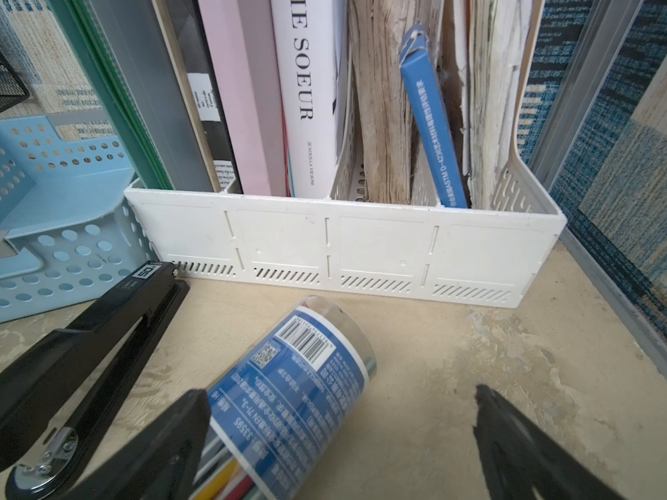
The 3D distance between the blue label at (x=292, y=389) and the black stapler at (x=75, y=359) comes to 13.4 cm.
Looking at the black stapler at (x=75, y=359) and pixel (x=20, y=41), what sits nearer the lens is the black stapler at (x=75, y=359).
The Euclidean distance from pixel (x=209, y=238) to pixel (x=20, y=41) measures 48.0 cm.
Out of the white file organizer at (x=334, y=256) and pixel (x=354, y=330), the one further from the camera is the white file organizer at (x=334, y=256).
